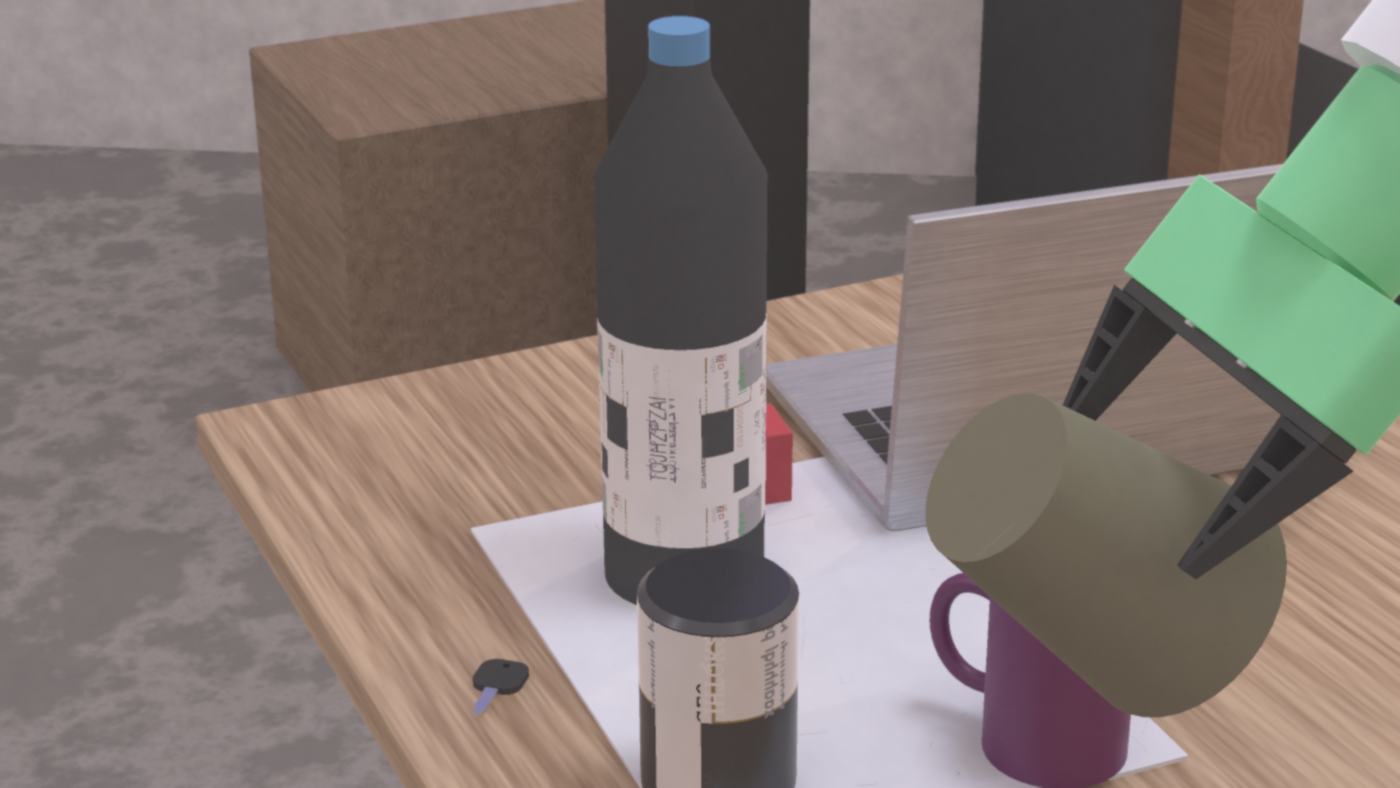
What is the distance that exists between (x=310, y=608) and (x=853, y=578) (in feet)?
0.972

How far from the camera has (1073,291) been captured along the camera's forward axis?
1.298m

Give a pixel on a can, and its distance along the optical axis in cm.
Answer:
(718, 672), 106.2 cm

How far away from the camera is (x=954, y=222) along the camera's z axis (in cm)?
124.8

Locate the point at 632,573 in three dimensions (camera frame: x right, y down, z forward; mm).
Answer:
(-36, 96, 1272)

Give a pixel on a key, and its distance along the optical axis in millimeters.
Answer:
(497, 681), 1211 millimeters

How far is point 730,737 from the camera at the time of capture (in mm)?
1078

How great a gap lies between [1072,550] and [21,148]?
3969 mm

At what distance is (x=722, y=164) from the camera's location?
46.27 inches

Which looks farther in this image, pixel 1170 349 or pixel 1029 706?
pixel 1170 349

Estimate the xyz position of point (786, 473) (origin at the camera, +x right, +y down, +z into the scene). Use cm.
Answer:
(5.0, 4.6, 137.2)

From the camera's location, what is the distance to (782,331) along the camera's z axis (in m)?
1.597

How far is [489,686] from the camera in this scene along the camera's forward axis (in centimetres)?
120.7

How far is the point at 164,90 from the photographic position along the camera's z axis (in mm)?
4396

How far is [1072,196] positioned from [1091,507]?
52.2cm

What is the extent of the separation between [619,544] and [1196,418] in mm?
352

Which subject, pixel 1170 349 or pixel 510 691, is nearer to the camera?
pixel 510 691

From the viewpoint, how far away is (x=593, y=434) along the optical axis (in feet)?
4.802

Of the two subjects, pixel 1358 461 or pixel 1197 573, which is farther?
pixel 1358 461
